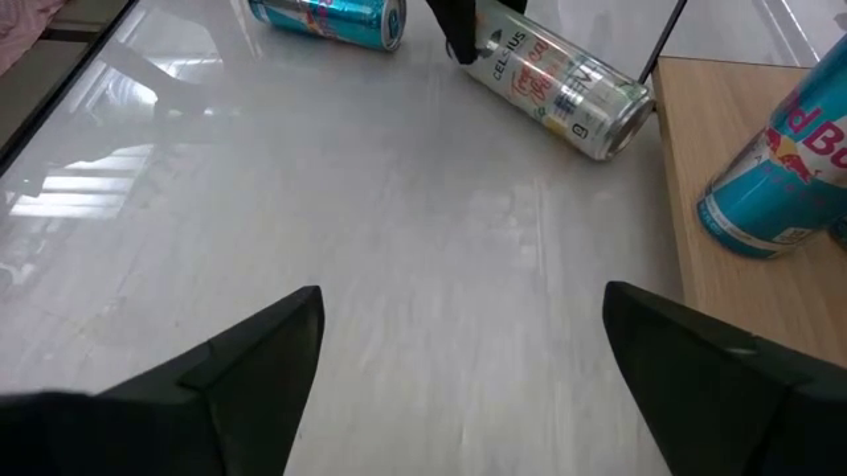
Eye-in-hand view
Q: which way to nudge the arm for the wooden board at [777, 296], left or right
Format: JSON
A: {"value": "right"}
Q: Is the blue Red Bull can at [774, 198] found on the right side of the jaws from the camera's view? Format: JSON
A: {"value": true}
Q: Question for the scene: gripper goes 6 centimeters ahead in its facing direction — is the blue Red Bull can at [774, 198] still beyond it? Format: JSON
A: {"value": true}
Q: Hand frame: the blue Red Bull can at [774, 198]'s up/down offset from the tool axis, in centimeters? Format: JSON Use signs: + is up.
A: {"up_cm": 0.4}
